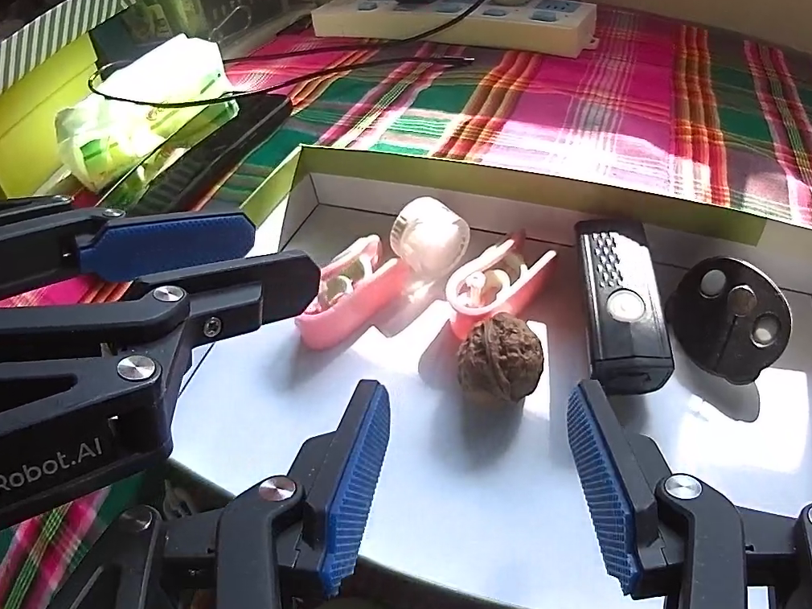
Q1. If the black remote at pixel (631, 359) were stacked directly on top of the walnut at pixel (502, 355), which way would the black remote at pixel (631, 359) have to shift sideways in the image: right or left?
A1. Left.

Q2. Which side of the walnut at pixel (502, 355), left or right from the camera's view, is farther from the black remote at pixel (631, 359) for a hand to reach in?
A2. Left.

